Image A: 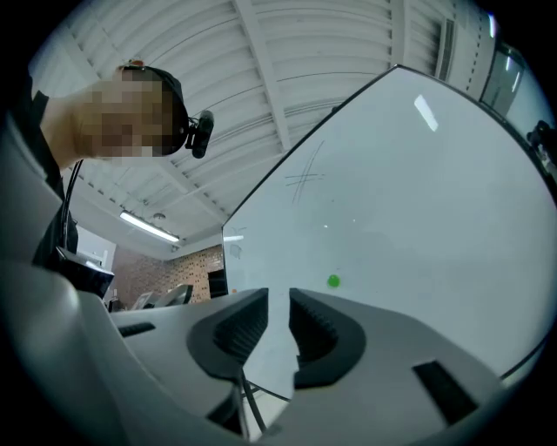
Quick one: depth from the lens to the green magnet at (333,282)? 0.287 m
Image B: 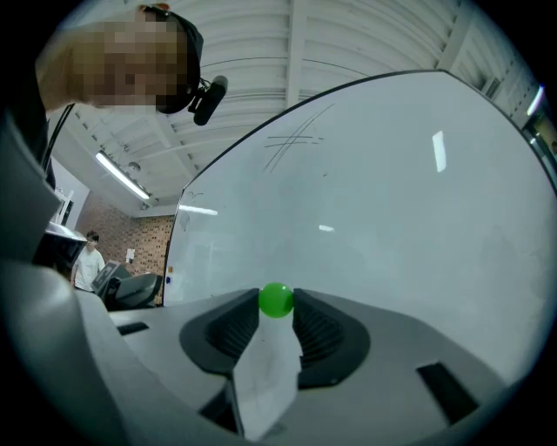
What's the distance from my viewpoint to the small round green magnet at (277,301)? 0.101 m
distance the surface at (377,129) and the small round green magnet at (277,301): 0.285 m
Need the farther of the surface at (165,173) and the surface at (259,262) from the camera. The surface at (165,173)
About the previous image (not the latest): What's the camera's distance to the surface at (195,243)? 3.059 m
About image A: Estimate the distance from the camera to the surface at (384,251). 0.221 m
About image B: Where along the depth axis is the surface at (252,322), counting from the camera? 0.088 m
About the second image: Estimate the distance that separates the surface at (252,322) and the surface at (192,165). 2.475 m
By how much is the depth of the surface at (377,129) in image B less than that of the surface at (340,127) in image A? 0.181 m
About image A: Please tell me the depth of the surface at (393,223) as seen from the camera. 0.218 m
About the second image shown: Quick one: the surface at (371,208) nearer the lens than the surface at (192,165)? Yes
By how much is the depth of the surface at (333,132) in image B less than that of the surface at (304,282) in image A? 0.128 m
